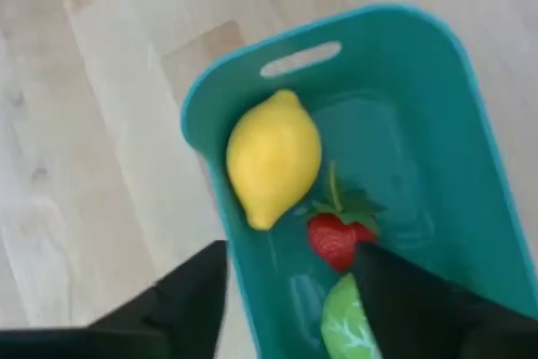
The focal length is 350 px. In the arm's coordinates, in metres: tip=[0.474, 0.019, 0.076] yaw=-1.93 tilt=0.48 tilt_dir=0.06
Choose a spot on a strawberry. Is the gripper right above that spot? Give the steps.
Strawberry: pixel (334, 235)
Spot straight below the gripper: (308, 248)
Gap right in the image: about 0.012 m
Gap up in the image: about 0.007 m
Image right, in the arm's axes = (cos(yaw), sin(yaw)) = (cos(-1.93), sin(-1.93)) = (-0.352, -0.936)
Image up, in the arm's axes = (-sin(yaw), cos(yaw)) = (0.936, -0.352)
Move = gap right * image right + gap up * image up = 0.012 * (-0.352, -0.936) + 0.007 * (0.936, -0.352) = (0.002, -0.014) m
Goal = tip + move = (0.474, 0.019) + (0.002, -0.014) = (0.476, 0.005) m
Length of the move = sqrt(0.002^2 + (-0.014)^2) = 0.014 m
Lined up (within 0.02 m)? 0.014 < 0.02, so yes
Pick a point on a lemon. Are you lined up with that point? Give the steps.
Lemon: pixel (273, 157)
Spot straight below the gripper: (308, 248)
Gap right in the image: about -0.013 m
Gap up in the image: about 0.039 m
Image right, in the arm's axes = (cos(yaw), sin(yaw)) = (cos(-1.93), sin(-1.93)) = (-0.352, -0.936)
Image up, in the arm's axes = (-sin(yaw), cos(yaw)) = (0.936, -0.352)
Move = gap right * image right + gap up * image up = -0.013 * (-0.352, -0.936) + 0.039 * (0.936, -0.352) = (0.041, -0.002) m
Goal = tip + move = (0.474, 0.019) + (0.041, -0.002) = (0.515, 0.017) m
Length of the move = sqrt(0.041^2 + (-0.002)^2) = 0.041 m
Lined up (within 0.02 m)? 0.041 >= 0.02, so no
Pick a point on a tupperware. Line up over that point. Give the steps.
Tupperware: pixel (201, 97)
Spot straight below the gripper: (308, 248)
Gap right in the image: about -0.038 m
Gap up in the image: about 0.062 m
Image right, in the arm's axes = (cos(yaw), sin(yaw)) = (cos(-1.93), sin(-1.93)) = (-0.352, -0.936)
Image up, in the arm's axes = (-sin(yaw), cos(yaw)) = (0.936, -0.352)
Move = gap right * image right + gap up * image up = -0.038 * (-0.352, -0.936) + 0.062 * (0.936, -0.352) = (0.071, 0.014) m
Goal = tip + move = (0.474, 0.019) + (0.071, 0.014) = (0.545, 0.033) m
Length of the move = sqrt(0.071^2 + 0.014^2) = 0.072 m
Lined up already (within 0.02 m)? 0.072 >= 0.02, so no
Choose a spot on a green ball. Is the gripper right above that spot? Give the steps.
Green ball: pixel (352, 335)
Spot straight below the gripper: (308, 248)
Gap right in the image: about 0.018 m
Gap up in the image: about -0.032 m
Image right, in the arm's axes = (cos(yaw), sin(yaw)) = (cos(-1.93), sin(-1.93)) = (-0.352, -0.936)
Image up, in the arm's axes = (-sin(yaw), cos(yaw)) = (0.936, -0.352)
Move = gap right * image right + gap up * image up = 0.018 * (-0.352, -0.936) + (-0.032) * (0.936, -0.352) = (-0.036, -0.006) m
Goal = tip + move = (0.474, 0.019) + (-0.036, -0.006) = (0.438, 0.013) m
Length of the move = sqrt((-0.036)^2 + (-0.006)^2) = 0.036 m
Lined up (within 0.02 m)? 0.036 >= 0.02, so no
